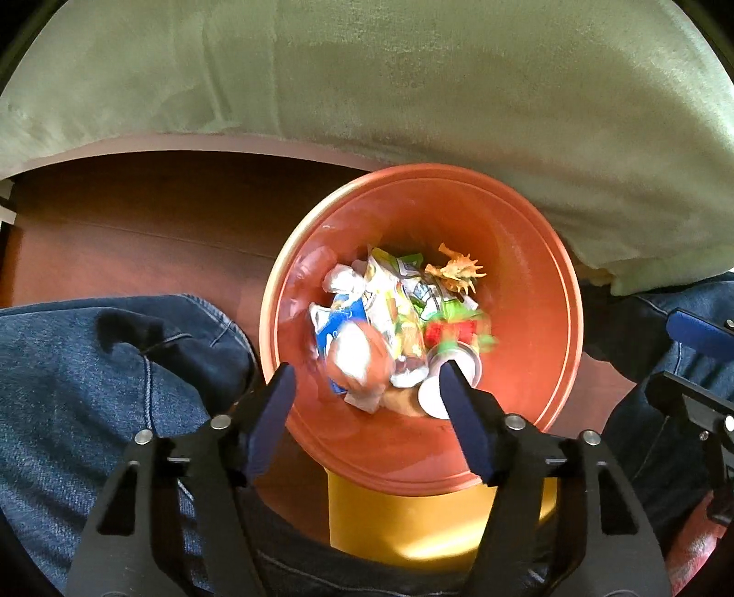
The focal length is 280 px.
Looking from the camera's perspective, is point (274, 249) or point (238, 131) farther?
point (274, 249)

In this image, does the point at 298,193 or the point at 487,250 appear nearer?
the point at 487,250

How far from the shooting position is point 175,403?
0.371 ft

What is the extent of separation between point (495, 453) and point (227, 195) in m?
0.479

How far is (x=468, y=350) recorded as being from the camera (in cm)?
27.2

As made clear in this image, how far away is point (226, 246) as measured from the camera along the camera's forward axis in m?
0.396

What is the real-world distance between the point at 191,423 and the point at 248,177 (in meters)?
0.405

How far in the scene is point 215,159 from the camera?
15.82 inches

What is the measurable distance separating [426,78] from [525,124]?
2.30 inches

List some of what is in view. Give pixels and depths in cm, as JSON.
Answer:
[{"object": "dark brown wooden floor", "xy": [138, 221], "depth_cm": 38.7}, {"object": "pale green bedcover", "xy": [413, 83], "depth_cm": 11.2}, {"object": "orange bin", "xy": [542, 285], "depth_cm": 21.1}]

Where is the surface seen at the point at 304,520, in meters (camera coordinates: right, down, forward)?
(-0.111, 0.387, 0.371)

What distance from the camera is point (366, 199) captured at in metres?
0.182

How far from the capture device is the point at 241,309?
391 millimetres

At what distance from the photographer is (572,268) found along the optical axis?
0.577 ft

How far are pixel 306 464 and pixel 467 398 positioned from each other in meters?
0.388

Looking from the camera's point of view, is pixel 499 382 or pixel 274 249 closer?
pixel 499 382

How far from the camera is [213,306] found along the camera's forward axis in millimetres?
358

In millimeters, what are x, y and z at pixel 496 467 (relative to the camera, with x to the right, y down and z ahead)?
(35, 46, 62)
